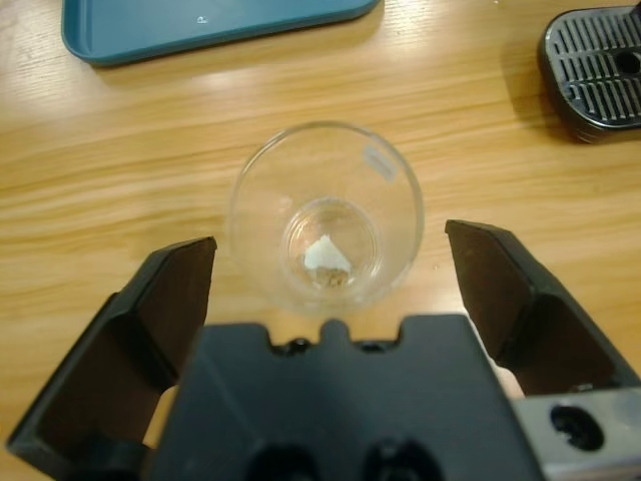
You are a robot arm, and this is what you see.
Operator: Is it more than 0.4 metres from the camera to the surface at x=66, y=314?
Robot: no
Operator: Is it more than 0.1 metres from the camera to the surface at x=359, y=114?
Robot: yes
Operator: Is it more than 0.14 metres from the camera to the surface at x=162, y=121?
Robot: yes
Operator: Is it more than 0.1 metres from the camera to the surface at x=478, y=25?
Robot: yes
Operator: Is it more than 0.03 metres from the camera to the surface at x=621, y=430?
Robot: yes
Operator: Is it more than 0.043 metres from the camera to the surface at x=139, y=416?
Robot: yes
